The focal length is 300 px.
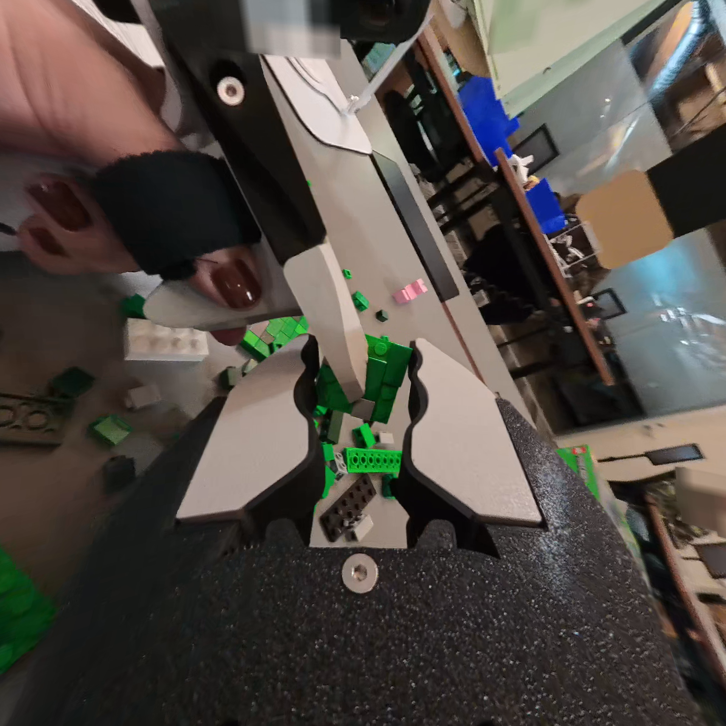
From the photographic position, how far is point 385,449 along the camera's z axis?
24.4 cm

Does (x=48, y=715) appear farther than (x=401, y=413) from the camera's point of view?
No

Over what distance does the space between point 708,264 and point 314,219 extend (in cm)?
408.5

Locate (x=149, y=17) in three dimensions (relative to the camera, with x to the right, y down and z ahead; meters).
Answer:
(-0.050, -0.081, 0.071)

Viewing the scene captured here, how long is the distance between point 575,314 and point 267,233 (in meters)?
1.66

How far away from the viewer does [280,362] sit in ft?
0.35

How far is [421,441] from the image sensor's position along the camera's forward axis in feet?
0.26

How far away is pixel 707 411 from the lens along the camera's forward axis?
2891 millimetres

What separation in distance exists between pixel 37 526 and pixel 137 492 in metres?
0.07

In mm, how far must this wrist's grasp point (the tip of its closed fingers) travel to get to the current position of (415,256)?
341

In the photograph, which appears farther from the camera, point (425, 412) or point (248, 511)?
point (425, 412)

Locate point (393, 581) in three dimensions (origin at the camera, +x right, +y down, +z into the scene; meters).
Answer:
(0.005, 0.035, 0.048)

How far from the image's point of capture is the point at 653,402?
3.16m

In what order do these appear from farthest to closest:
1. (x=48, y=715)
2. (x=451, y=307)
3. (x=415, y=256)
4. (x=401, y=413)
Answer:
(x=451, y=307) > (x=415, y=256) > (x=401, y=413) > (x=48, y=715)

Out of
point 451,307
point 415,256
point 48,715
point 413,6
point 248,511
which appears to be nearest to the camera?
point 48,715

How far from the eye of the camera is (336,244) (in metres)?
0.30

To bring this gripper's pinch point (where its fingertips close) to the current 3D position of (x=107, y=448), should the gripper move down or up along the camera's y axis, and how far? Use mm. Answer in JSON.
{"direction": "down", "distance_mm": 43}

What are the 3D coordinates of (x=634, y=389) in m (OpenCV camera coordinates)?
(2.865, 0.281, 3.212)

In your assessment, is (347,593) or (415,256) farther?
(415,256)

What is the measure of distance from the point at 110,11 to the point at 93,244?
83 mm

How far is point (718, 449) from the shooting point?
300.8 cm

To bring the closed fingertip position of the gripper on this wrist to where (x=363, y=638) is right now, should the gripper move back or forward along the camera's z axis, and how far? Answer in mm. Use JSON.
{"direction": "back", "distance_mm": 101}

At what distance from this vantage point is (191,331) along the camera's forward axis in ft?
0.49

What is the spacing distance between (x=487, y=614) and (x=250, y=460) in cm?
5.4

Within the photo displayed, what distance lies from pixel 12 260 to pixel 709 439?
4.68 m

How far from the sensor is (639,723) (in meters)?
0.04

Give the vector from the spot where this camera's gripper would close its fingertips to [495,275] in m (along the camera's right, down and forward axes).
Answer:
(0.700, -0.452, 1.471)
